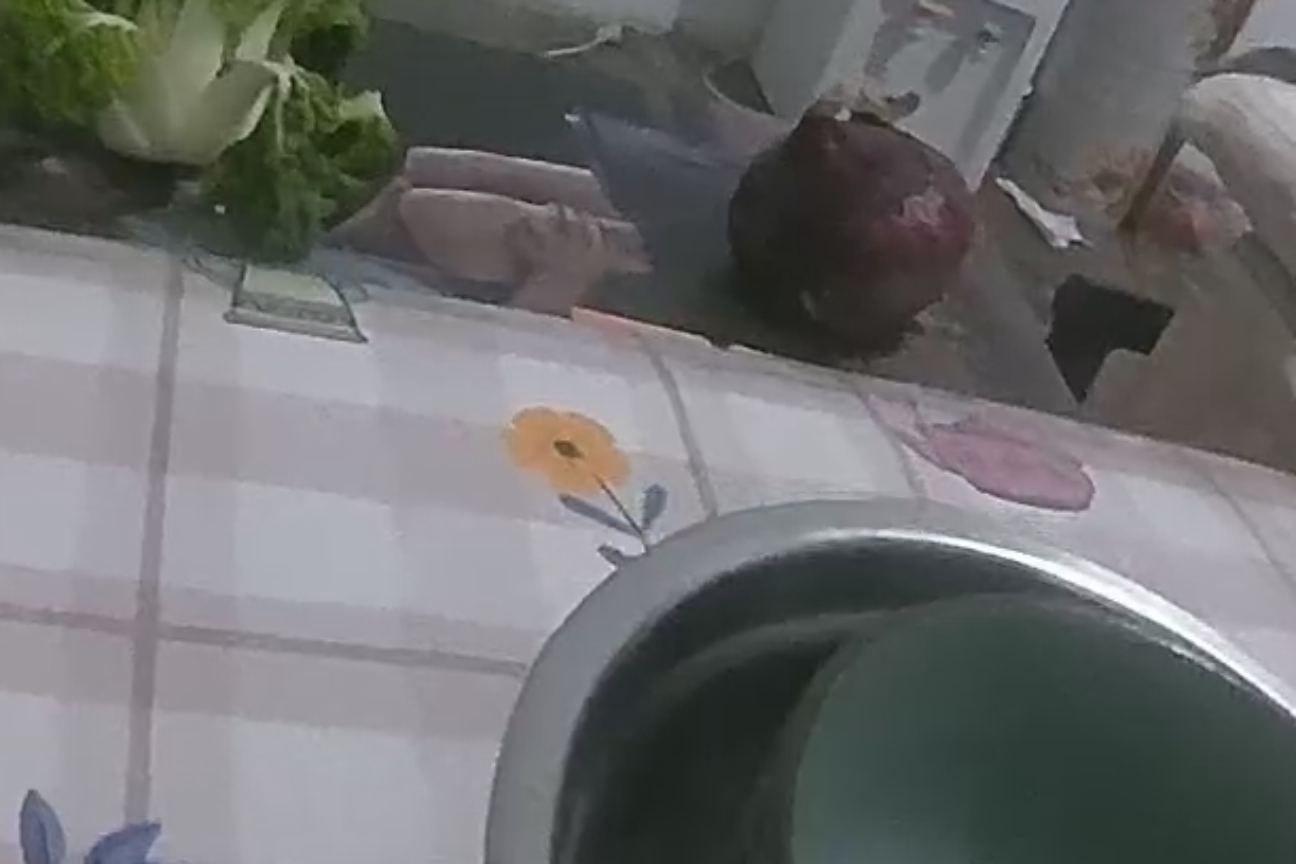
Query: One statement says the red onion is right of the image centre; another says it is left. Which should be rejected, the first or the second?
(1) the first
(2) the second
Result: (2) the second
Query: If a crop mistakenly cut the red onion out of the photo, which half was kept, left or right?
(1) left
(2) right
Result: (1) left
